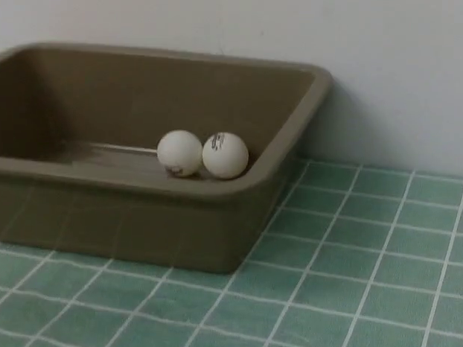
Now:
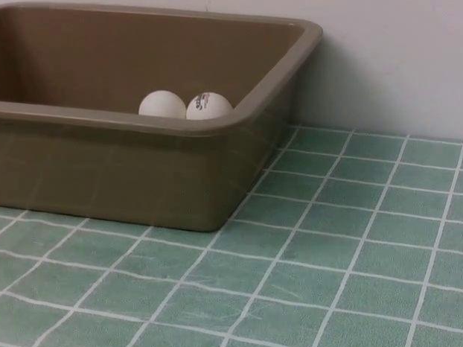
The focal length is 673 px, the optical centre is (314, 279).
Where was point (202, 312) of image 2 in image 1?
out of view
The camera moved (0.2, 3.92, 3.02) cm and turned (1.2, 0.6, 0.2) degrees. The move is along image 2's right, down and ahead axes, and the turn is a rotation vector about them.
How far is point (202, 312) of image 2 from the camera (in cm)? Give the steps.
Match in image 1: out of view, so can't triangulate
Depth by eye ~ 39.6 cm
